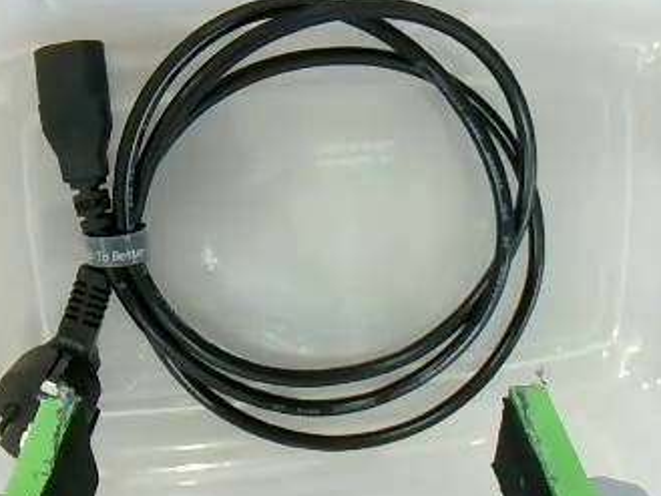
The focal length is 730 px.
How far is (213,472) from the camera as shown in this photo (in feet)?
0.909

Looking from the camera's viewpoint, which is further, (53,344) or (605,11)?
(605,11)

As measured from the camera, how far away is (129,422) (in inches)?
10.64

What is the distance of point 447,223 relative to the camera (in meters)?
0.280

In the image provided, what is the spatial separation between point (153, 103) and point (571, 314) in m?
0.192

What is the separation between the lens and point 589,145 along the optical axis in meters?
0.288

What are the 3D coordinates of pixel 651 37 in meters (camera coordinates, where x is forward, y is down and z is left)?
(0.272, -0.087, -0.132)

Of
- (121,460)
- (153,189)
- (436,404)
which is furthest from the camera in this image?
(436,404)

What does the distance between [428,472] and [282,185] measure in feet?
0.421

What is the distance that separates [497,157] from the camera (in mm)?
260

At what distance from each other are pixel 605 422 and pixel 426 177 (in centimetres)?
13.8

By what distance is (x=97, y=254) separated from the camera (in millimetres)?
228

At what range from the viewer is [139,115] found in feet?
0.740

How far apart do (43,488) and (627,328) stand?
0.270 metres

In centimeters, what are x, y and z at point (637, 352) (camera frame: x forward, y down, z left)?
(31.3, 4.7, -14.1)

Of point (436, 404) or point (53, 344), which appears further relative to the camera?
point (436, 404)

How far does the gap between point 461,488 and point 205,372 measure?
4.34 inches

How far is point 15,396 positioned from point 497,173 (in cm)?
18.4

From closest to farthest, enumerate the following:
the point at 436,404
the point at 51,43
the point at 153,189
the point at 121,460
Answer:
1. the point at 51,43
2. the point at 153,189
3. the point at 121,460
4. the point at 436,404

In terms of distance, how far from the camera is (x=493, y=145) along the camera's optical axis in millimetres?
260

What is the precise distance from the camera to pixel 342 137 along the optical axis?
0.863 ft

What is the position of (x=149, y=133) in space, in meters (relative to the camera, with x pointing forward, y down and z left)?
(0.235, -0.038, 0.060)
